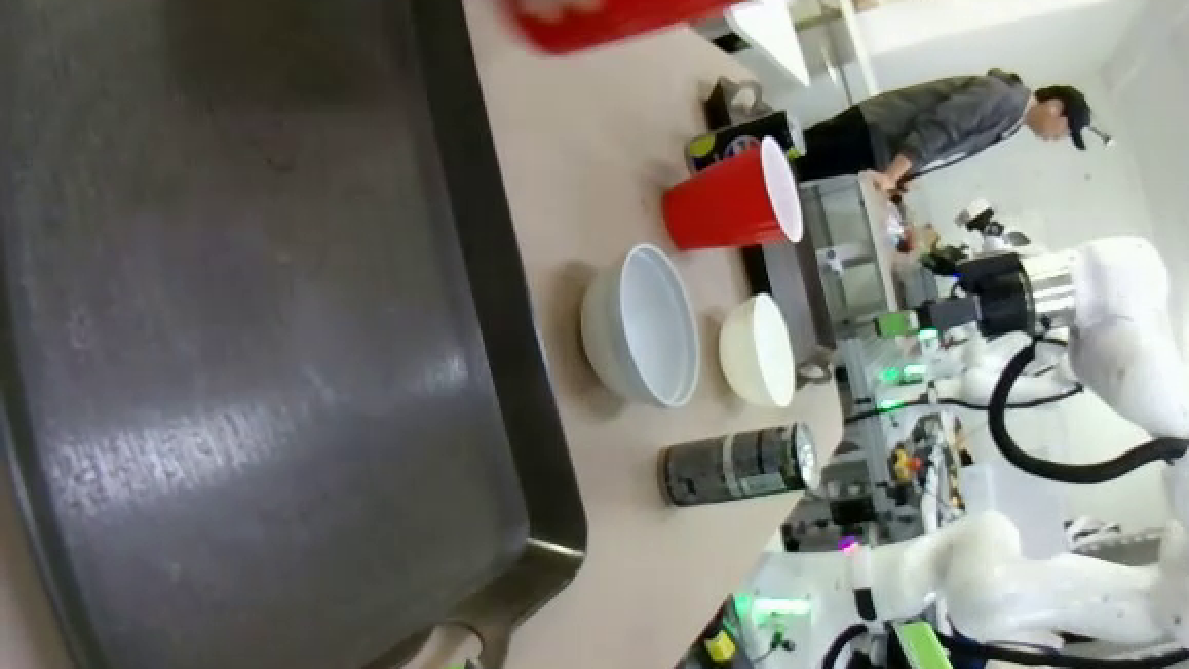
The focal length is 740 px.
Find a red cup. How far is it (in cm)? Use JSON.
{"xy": [742, 204], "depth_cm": 57.8}
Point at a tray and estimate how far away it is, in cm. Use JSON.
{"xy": [290, 460], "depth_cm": 28.9}
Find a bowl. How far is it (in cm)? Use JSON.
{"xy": [612, 323], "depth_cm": 45.7}
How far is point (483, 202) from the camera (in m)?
0.401
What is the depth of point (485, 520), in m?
0.395
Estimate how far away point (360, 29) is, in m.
0.357
